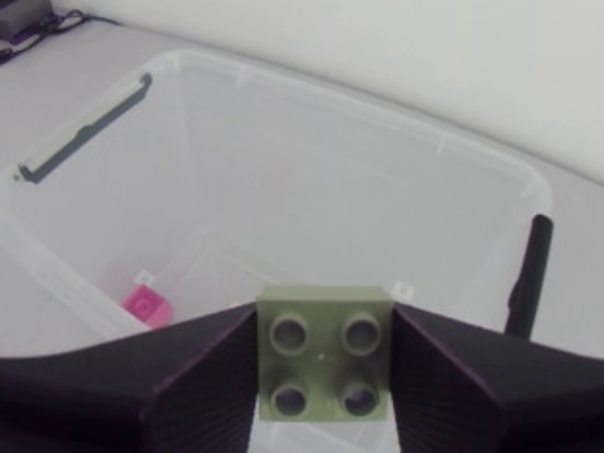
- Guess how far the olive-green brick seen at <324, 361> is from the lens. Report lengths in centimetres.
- 10.0 centimetres
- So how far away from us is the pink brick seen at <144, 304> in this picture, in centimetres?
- 34.1 centimetres
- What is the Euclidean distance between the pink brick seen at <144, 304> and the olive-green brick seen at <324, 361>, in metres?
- 0.278 metres
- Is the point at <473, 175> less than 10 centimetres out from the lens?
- nope
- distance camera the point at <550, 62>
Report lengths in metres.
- 0.419 metres
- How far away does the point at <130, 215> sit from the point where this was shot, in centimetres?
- 33.2 centimetres
